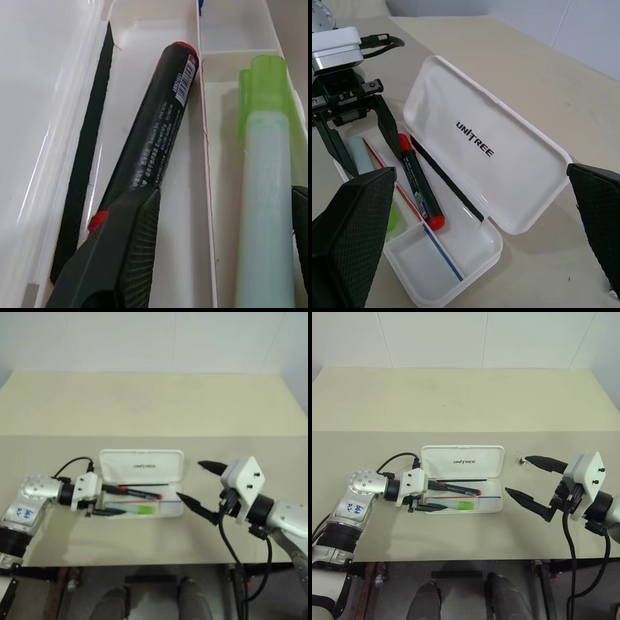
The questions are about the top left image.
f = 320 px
How wide do my fingers need to spread to hold the red marker near column 158, row 123, in cm? Just the number.

1.7

How far back from the lens is the red marker near column 158, row 123, in cm? Just the number.

12.1

